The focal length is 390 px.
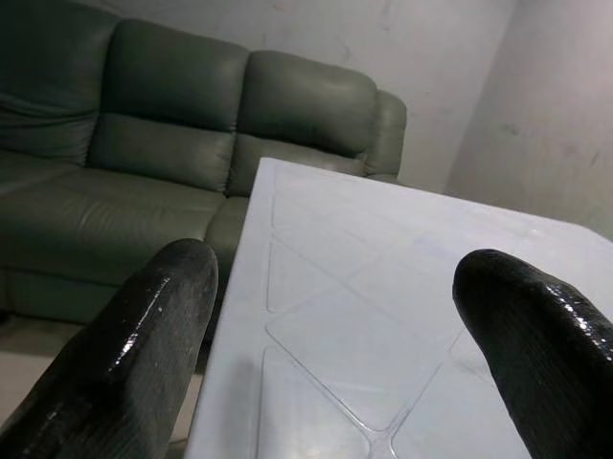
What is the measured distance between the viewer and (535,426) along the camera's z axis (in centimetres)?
7.2

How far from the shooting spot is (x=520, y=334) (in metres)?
0.076

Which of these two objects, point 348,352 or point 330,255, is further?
point 330,255

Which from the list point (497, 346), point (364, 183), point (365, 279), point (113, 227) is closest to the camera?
point (497, 346)

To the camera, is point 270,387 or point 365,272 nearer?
point 270,387

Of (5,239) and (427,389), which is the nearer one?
(427,389)

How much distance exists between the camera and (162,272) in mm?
78

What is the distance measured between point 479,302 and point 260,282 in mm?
273

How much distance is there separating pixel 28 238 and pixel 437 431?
1.039m

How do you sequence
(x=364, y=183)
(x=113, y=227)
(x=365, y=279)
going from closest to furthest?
(x=365, y=279) < (x=364, y=183) < (x=113, y=227)

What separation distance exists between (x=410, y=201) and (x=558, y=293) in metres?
0.708

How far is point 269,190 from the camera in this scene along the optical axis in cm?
61.3

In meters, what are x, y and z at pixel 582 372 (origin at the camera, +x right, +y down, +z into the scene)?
(0.043, 0.023, 0.061)

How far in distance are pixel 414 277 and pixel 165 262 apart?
38.6 cm

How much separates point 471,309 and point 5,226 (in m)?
1.132

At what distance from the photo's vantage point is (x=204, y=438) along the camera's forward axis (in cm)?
19.5

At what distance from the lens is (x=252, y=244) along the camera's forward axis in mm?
420

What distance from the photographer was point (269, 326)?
293mm

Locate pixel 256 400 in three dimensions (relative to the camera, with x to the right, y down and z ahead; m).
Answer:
(-0.032, 0.100, 0.226)

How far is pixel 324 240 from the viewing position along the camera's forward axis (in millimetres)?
476

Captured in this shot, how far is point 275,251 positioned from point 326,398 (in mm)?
201

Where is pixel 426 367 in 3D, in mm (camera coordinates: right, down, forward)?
(87, 105, 293)

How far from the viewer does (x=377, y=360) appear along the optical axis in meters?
0.286
